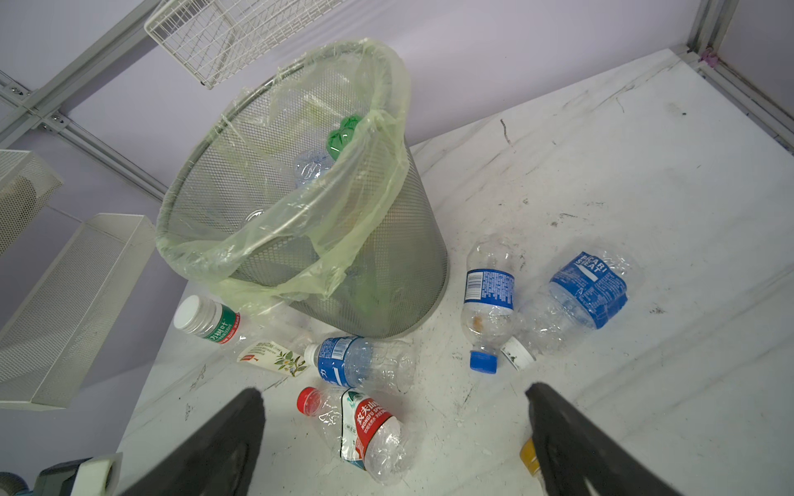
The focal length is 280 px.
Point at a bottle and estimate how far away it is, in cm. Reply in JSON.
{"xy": [359, 429], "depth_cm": 31.5}
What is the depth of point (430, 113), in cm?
59.2
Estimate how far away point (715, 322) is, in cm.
28.1
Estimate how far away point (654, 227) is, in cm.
34.6
